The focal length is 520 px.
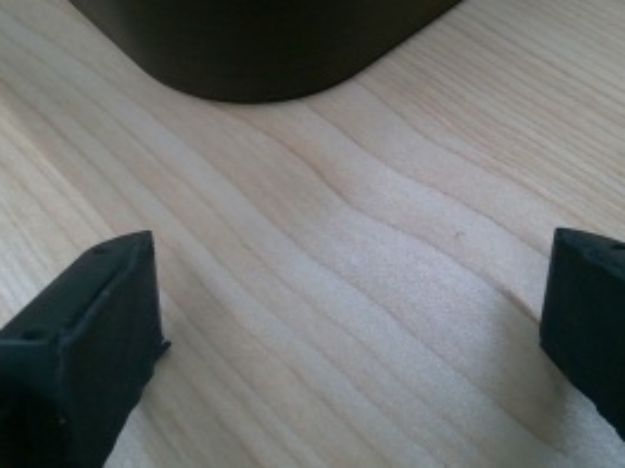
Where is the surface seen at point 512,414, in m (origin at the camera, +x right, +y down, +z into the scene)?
(0.037, 0.033, 0.096)

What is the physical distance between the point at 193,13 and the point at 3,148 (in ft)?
0.19

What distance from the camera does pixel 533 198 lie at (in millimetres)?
118

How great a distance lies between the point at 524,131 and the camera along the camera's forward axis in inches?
5.01

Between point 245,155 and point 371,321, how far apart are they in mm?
50

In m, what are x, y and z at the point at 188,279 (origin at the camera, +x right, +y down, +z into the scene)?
(-0.026, 0.009, 0.108)

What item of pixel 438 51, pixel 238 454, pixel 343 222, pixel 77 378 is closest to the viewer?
pixel 77 378

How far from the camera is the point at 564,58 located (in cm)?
13.9

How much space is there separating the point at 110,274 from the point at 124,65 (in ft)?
0.28

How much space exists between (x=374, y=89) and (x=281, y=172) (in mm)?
35

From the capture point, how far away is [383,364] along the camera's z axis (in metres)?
0.10

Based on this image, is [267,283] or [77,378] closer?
[77,378]

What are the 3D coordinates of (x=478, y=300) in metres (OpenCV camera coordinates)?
(0.034, 0.014, 0.107)

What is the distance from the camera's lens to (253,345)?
0.10 meters

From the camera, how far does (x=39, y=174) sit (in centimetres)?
12.0

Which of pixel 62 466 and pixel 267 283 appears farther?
pixel 267 283

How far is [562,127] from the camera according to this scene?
128 mm

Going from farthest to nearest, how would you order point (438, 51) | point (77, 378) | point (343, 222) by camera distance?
1. point (438, 51)
2. point (343, 222)
3. point (77, 378)

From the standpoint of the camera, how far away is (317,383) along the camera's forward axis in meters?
0.10

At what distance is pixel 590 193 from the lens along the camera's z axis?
0.12 metres

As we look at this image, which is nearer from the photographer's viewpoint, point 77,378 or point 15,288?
point 77,378

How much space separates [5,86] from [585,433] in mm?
155

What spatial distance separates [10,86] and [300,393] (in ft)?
0.36
